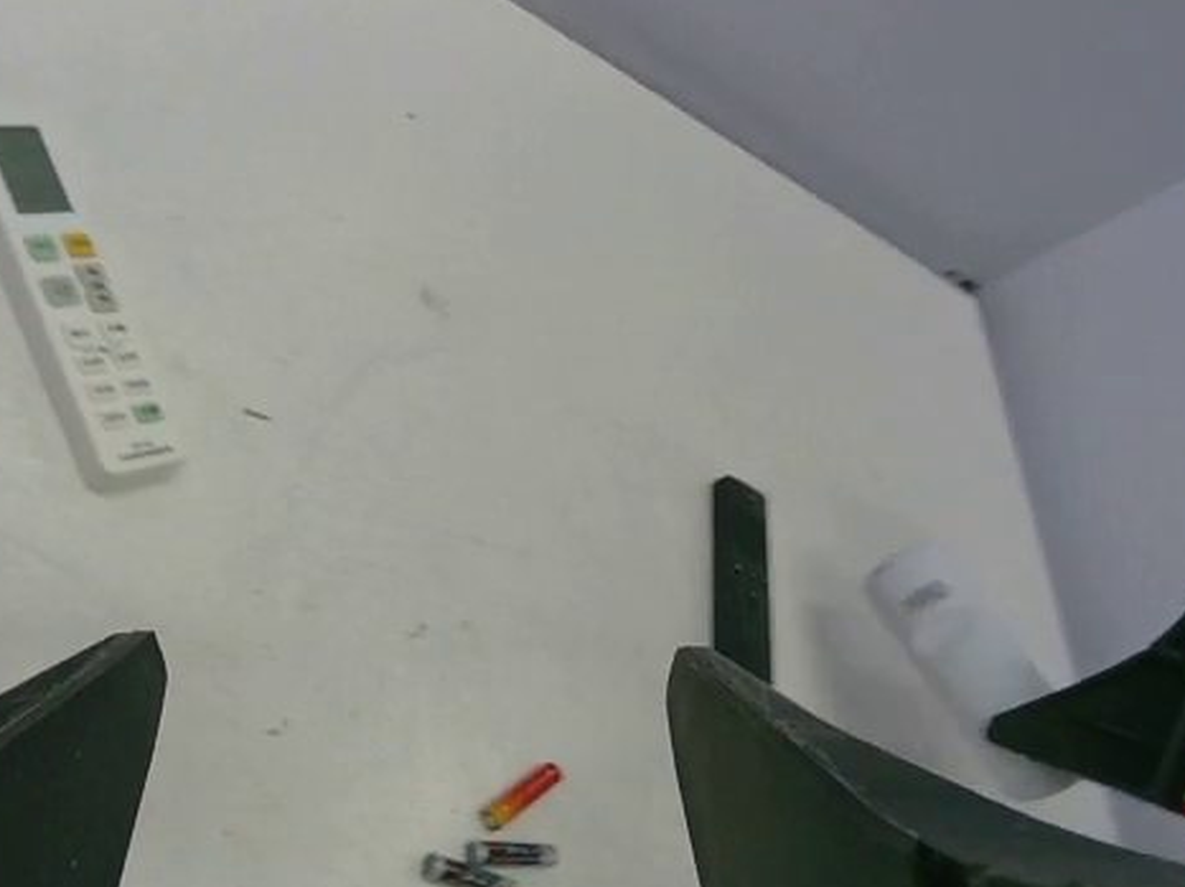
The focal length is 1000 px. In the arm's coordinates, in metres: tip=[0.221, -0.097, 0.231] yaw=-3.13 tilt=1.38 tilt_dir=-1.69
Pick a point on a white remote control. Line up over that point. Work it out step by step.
White remote control: at (947, 621)
Going straight down, the gripper lands at: (37, 846)
Error right in the image ≈ 0.403 m
Error up in the image ≈ 0.142 m
Image right, in the arm's axes = (cos(yaw), sin(yaw)) = (cos(-3.13), sin(-3.13)) = (-1.000, -0.012)
Image up, in the arm's axes = (-sin(yaw), cos(yaw)) = (0.012, -1.000)
Move = error right × image right + error up × image up = 0.403 × (-1.000, -0.012) + 0.142 × (0.012, -1.000) = (-0.401, -0.147) m
Goal = tip + move = (0.221, -0.097) + (-0.401, -0.147) = (-0.180, -0.244) m
Length of the move = √((-0.401)² + (-0.147)²) = 0.427 m
Lined up already (within 0.02 m)? 0.427 ≥ 0.02, so no
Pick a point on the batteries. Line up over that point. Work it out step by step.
Batteries: at (471, 878)
Going straight down, the gripper lands at: (37, 846)
Error right in the image ≈ 0.164 m
Error up in the image ≈ 0.005 m (measured in the arm's xy plane; from this camera angle, the point appears below the landing spot)
Image right, in the arm's axes = (cos(yaw), sin(yaw)) = (cos(-3.13), sin(-3.13)) = (-1.000, -0.012)
Image up, in the arm's axes = (-sin(yaw), cos(yaw)) = (0.012, -1.000)
Move = error right × image right + error up × image up = 0.164 × (-1.000, -0.012) + 0.005 × (0.012, -1.000) = (-0.164, -0.007) m
Goal = tip + move = (0.221, -0.097) + (-0.164, -0.007) = (0.057, -0.104) m
Length of the move = √((-0.164)² + (-0.007)²) = 0.164 m
Lined up already (within 0.02 m)? 0.164 ≥ 0.02, so no
